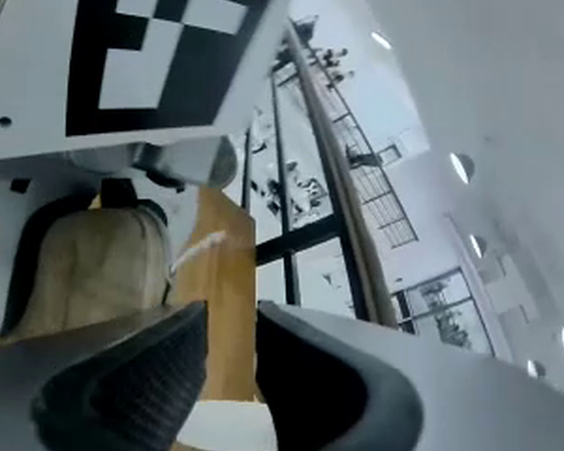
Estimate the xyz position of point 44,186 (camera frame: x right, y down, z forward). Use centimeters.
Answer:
(-10.4, -1.2, 9.9)

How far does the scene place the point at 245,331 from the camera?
63.4 cm

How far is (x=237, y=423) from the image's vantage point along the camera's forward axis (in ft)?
1.10

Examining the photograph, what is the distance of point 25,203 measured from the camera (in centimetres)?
9.7

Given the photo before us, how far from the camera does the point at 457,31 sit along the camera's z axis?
3.00 metres

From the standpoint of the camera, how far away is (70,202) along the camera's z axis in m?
0.11

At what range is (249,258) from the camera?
75.9cm

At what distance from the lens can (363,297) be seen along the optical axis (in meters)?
0.62

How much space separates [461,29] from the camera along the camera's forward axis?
115.40 inches

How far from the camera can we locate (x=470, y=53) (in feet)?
10.23

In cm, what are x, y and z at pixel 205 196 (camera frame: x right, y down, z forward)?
(-18.8, -6.9, 68.8)
